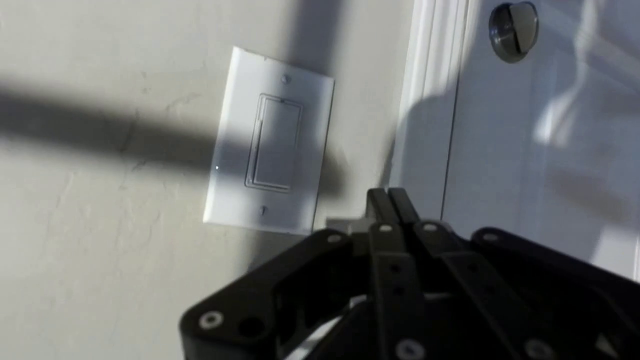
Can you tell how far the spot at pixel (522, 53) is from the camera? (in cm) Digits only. 39.0
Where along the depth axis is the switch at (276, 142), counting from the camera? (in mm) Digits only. 268
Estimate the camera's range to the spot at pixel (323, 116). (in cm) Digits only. 28.4
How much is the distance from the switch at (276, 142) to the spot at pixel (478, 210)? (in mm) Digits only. 221
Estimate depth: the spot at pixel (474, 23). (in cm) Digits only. 36.2
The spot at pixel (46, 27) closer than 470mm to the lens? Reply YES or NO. YES.
